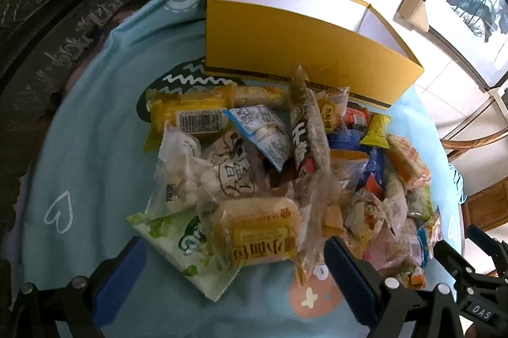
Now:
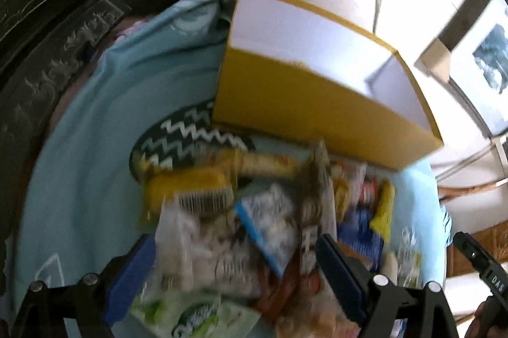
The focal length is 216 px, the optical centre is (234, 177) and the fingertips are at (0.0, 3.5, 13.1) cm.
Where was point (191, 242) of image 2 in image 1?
[193, 156]
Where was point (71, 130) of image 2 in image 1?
[86, 90]
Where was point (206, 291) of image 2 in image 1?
[211, 202]
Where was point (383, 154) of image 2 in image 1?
[367, 84]
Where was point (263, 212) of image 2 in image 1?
[252, 118]
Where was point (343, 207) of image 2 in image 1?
[330, 117]
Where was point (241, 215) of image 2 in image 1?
[231, 119]
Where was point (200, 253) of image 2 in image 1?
[202, 163]
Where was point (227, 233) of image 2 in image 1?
[226, 150]
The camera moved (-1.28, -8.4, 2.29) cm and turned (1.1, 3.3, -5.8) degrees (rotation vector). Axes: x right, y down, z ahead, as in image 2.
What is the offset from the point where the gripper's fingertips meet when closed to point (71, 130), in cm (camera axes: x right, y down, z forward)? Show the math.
In image 1: (86, 90)
Lens distortion: too large to triangulate
Depth ≈ 21.2 cm
Right of the camera ≈ -20.6 cm
Down from the camera ≈ -5.9 cm
From the fingertips = (right, down, depth) − fingertips = (-20.6, -5.9, 21.2) − (0.0, 3.5, 13.1) = (-20.6, -9.4, 8.1) cm
Between the fingers? no
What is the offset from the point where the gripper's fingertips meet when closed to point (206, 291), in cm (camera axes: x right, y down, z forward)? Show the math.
In image 1: (211, 202)
Lens distortion: too large to triangulate
Depth ≈ 17.6 cm
Right of the camera ≈ -2.6 cm
Down from the camera ≈ 10.4 cm
From the fingertips = (right, down, depth) − fingertips = (-2.6, 10.4, 17.6) − (0.0, 3.5, 13.1) = (-2.6, 6.9, 4.5) cm
Between the fingers? no
